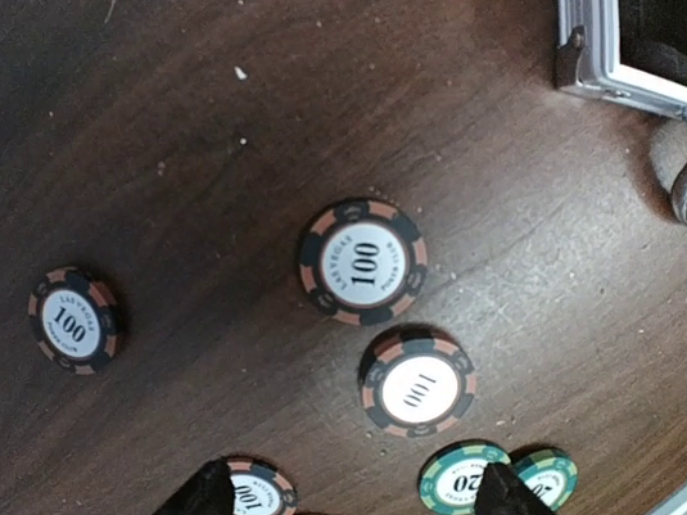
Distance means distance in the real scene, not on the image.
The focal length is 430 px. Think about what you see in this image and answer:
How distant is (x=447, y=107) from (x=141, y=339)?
0.130 meters

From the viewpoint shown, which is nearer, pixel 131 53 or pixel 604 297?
pixel 131 53

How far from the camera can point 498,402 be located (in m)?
0.150

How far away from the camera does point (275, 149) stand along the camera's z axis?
0.129 m

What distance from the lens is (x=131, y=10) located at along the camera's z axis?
11.6 centimetres

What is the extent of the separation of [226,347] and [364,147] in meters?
0.081

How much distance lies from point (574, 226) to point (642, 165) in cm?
3.8

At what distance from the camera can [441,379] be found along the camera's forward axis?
0.140 meters

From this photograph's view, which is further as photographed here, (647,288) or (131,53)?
(647,288)

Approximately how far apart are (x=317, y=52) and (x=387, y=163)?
0.134 ft

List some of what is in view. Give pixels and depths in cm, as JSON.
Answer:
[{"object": "green chip", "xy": [466, 479], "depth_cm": 15.5}]

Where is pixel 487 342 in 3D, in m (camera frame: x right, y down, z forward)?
(0.050, 0.030, 0.144)

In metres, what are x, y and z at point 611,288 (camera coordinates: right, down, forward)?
(0.101, 0.011, 0.141)

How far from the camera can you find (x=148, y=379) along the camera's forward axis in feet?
0.477

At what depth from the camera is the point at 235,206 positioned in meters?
0.132

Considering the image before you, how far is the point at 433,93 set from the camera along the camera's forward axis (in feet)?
0.412

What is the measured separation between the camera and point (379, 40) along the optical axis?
121mm
